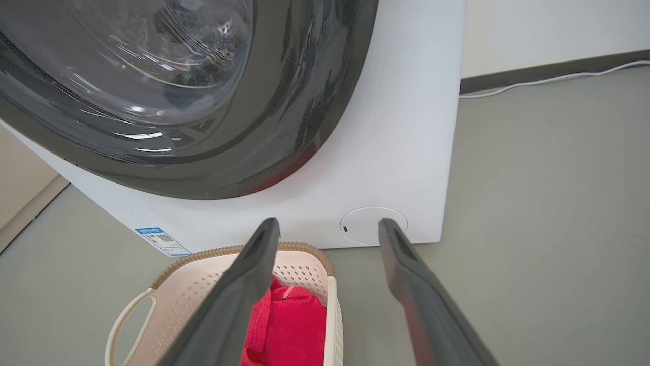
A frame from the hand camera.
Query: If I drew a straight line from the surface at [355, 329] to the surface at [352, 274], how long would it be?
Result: 84 mm
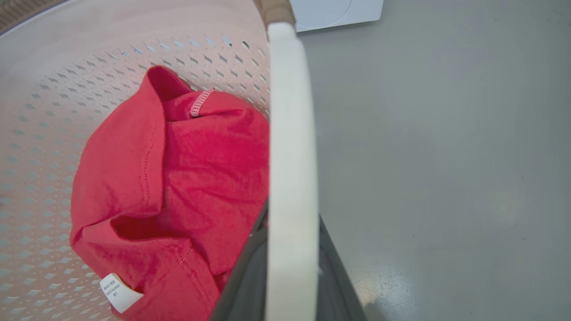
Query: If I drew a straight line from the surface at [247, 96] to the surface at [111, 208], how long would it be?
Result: 124 mm
